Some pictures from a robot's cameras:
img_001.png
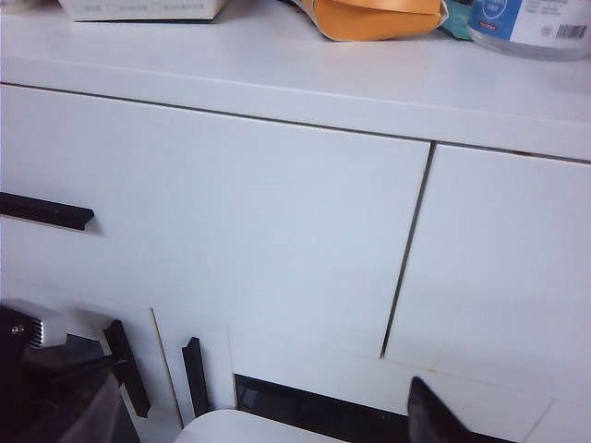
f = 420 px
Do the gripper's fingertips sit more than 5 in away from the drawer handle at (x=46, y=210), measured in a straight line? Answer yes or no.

Yes.

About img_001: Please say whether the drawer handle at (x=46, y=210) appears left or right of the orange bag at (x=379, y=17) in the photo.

Left.

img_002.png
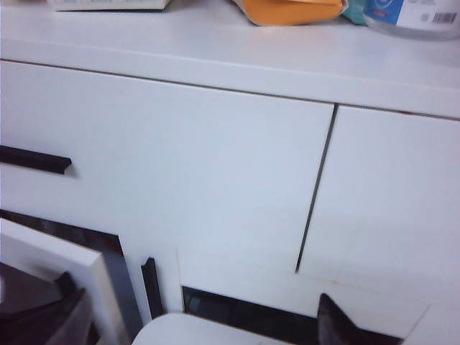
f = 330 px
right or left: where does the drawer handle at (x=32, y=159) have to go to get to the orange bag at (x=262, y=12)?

Right.

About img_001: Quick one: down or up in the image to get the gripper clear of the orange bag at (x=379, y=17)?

Down.

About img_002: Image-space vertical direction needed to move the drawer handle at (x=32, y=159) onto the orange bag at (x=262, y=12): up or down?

Up.

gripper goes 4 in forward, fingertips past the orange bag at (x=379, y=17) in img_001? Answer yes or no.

No.

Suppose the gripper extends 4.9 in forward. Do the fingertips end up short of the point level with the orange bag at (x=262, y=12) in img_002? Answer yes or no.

Yes.

